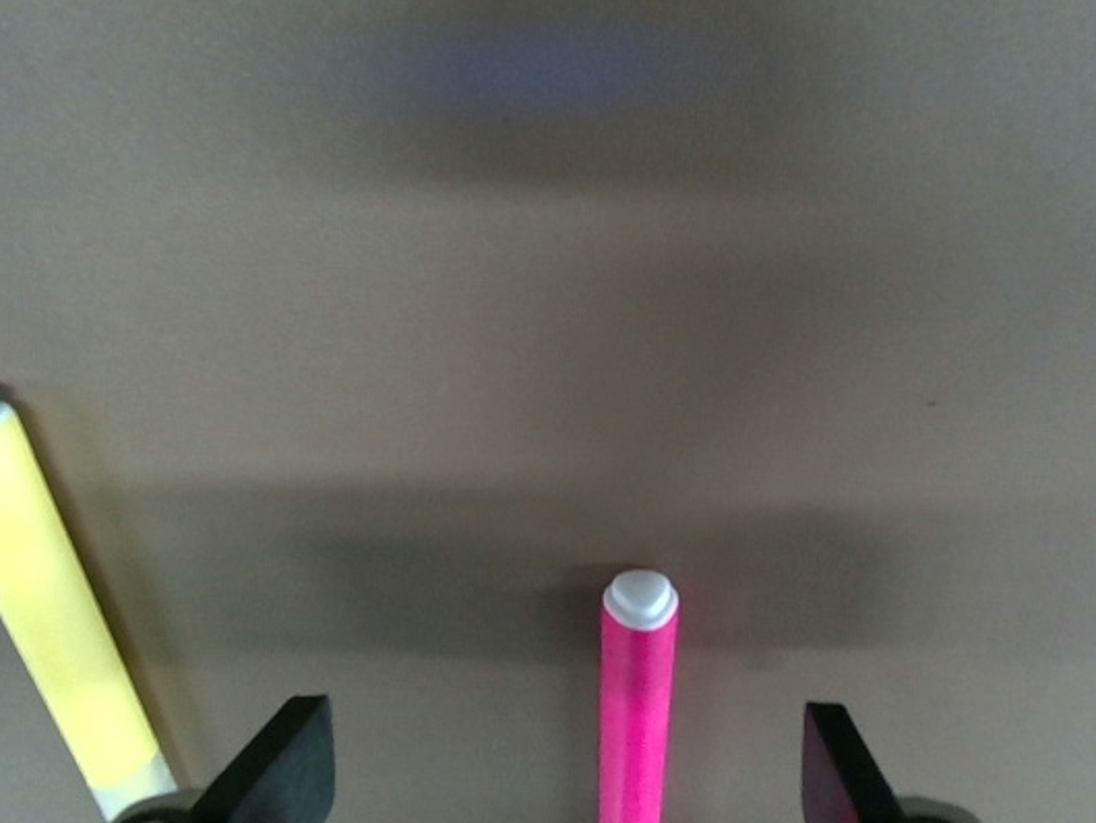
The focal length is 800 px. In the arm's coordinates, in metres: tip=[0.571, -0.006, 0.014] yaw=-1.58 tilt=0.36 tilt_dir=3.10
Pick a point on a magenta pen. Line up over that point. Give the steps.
Magenta pen: at (637, 745)
Spot straight below the gripper: (579, 651)
Offset right in the picture: about 0.012 m
Offset up in the picture: about -0.018 m
Picture right, in the arm's axes = (cos(yaw), sin(yaw)) = (cos(-1.58), sin(-1.58)) = (-0.009, -1.000)
Picture up, in the arm's axes = (-sin(yaw), cos(yaw)) = (1.000, -0.009)
Move = offset right * picture right + offset up * picture up = 0.012 * (-0.009, -1.000) + (-0.018) * (1.000, -0.009) = (-0.018, -0.012) m
Target = tip + move = (0.571, -0.006) + (-0.018, -0.012) = (0.553, -0.018) m
Distance to move = sqrt((-0.018)^2 + (-0.012)^2) = 0.022 m
Lined up before moving (within 0.02 m)? 0.022 >= 0.02, so no
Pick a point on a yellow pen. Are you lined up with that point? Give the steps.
Yellow pen: at (54, 621)
Spot straight below the gripper: (579, 651)
Offset right in the picture: about -0.107 m
Offset up in the picture: about 0.019 m
Picture right, in the arm's axes = (cos(yaw), sin(yaw)) = (cos(-1.58), sin(-1.58)) = (-0.009, -1.000)
Picture up, in the arm's axes = (-sin(yaw), cos(yaw)) = (1.000, -0.009)
Move = offset right * picture right + offset up * picture up = -0.107 * (-0.009, -1.000) + 0.019 * (1.000, -0.009) = (0.020, 0.107) m
Target = tip + move = (0.571, -0.006) + (0.020, 0.107) = (0.591, 0.101) m
Distance to move = sqrt(0.020^2 + 0.107^2) = 0.109 m
Lined up (within 0.02 m)? 0.109 >= 0.02, so no
